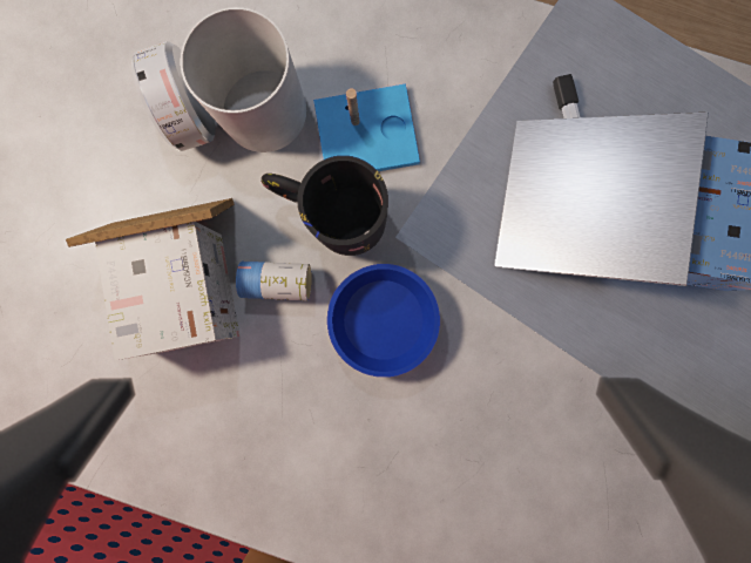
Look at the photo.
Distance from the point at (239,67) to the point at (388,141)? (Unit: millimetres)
153
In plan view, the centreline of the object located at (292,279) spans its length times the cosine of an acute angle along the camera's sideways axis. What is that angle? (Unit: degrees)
2
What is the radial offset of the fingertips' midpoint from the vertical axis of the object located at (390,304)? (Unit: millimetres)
9
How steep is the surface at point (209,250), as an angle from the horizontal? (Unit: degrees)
90
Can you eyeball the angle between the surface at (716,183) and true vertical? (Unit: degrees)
90
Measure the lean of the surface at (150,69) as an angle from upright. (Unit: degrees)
83
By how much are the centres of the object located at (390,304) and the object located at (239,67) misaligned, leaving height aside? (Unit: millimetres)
228
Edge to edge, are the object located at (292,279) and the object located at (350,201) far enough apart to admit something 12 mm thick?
yes
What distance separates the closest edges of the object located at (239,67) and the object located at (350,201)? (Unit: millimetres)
36
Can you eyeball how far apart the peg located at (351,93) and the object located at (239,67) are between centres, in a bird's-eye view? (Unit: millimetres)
88
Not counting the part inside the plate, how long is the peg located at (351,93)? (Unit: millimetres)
58
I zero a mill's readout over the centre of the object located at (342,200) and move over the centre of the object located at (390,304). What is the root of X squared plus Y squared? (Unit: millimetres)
98
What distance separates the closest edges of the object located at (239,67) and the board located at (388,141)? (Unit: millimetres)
8
